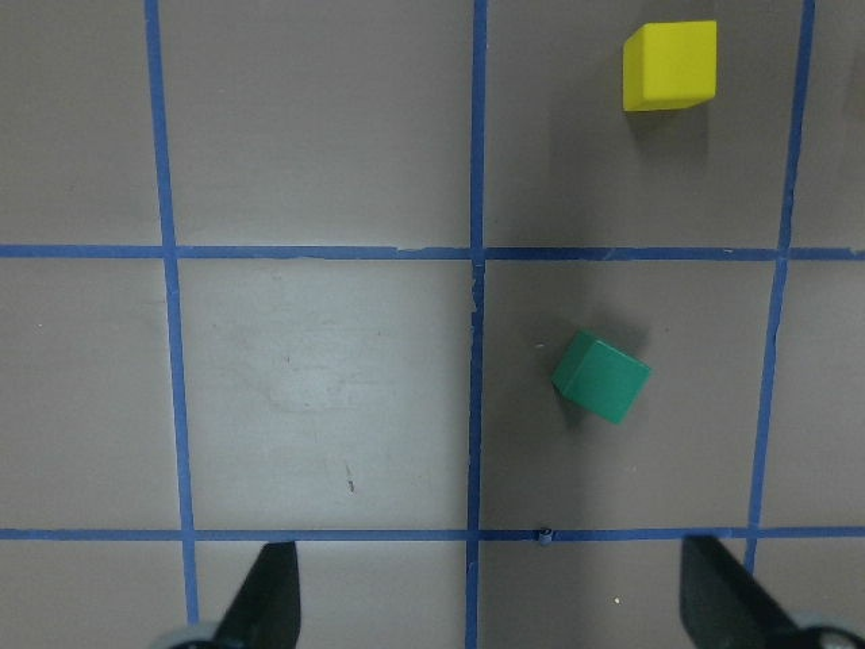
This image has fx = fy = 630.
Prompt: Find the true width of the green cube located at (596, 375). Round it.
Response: It's about 6 cm across.

